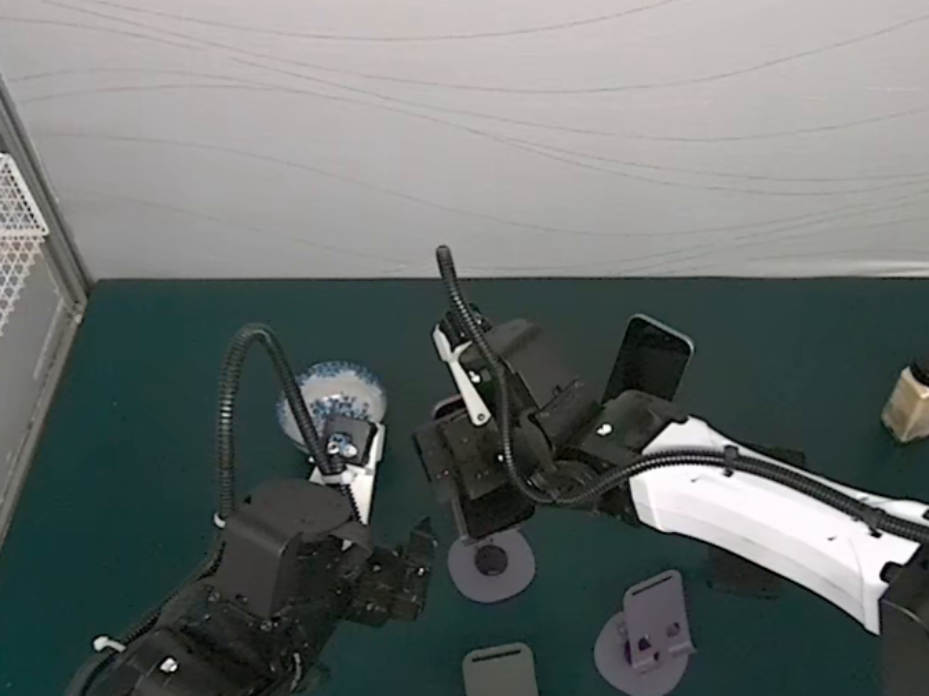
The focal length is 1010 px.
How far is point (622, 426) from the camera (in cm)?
67.3
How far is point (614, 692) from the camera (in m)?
0.916
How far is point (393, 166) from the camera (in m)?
1.133
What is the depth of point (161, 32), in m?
1.009
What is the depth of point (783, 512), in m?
0.583
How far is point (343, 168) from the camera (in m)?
1.132
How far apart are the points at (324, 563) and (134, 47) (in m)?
0.682
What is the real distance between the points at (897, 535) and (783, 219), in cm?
72.2
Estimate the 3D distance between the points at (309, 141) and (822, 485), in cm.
73.4
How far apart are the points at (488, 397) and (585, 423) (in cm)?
6.9
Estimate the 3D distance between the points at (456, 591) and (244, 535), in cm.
44.6
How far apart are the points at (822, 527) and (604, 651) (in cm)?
42.0
